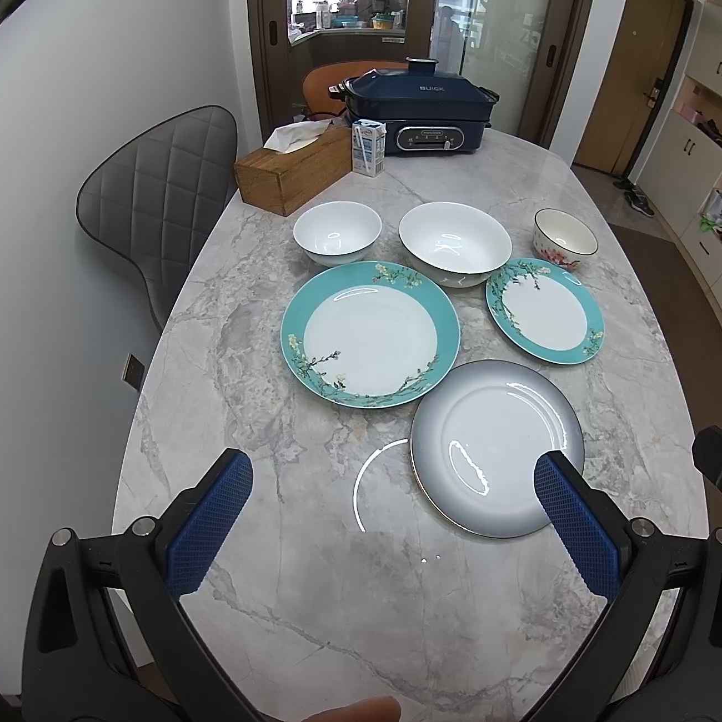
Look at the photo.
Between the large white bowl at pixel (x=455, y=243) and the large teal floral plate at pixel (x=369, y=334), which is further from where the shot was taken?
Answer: the large white bowl
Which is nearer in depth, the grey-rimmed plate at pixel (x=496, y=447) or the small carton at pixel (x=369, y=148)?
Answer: the grey-rimmed plate
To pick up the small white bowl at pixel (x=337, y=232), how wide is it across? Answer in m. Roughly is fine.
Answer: 0.13 m
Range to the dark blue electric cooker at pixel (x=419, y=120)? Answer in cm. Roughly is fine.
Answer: 63 cm
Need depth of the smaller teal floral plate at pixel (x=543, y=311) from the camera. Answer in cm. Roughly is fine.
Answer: 51 cm
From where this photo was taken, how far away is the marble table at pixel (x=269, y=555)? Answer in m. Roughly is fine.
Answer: 0.32 m
